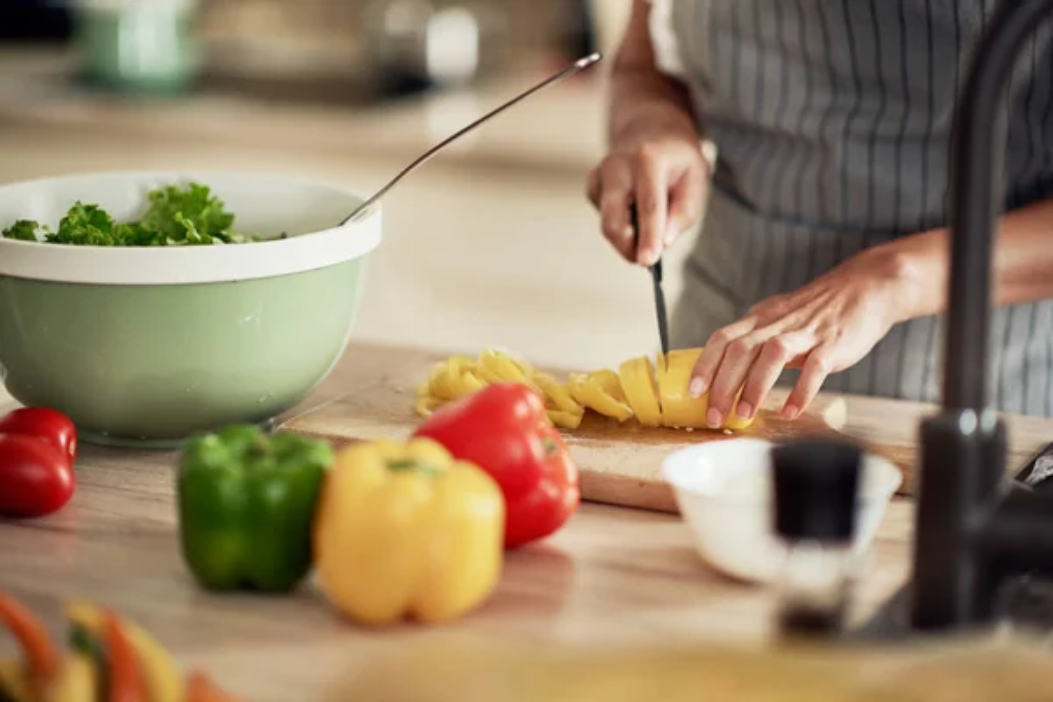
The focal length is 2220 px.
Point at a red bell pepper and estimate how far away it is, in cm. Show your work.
Pixel: (513, 455)
Edge pixels: (465, 397), (564, 522)
Span in the image = √((564 - 465)² + (522 - 397)²) = 159 px
True span ≈ 7.8 cm
Distance from the camera = focal length × true span / span in the image = 2220 × 7.8 / 159 = 108.9 cm
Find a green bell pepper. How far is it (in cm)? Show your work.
Pixel: (250, 508)
Edge pixels: (232, 588), (265, 434)
Span in the image = √((265 - 232)² + (588 - 434)²) = 157 px
True span ≈ 7.3 cm
Distance from the camera = focal length × true span / span in the image = 2220 × 7.3 / 157 = 103.2 cm
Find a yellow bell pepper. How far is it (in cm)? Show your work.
Pixel: (408, 532)
Edge pixels: (315, 525), (502, 541)
Span in the image = √((502 - 315)² + (541 - 525)²) = 188 px
True span ≈ 8.5 cm
Distance from the camera = focal length × true span / span in the image = 2220 × 8.5 / 188 = 100.4 cm
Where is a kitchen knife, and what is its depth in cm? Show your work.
Pixel: (655, 285)
Edge pixels: (634, 202), (667, 367)
Span in the image = √((667 - 634)² + (367 - 202)²) = 168 px
True span ≈ 10.0 cm
Distance from the camera = focal length × true span / span in the image = 2220 × 10.0 / 168 = 132.1 cm
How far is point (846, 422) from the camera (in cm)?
130.9
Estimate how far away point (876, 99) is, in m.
1.420
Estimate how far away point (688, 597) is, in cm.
104.8
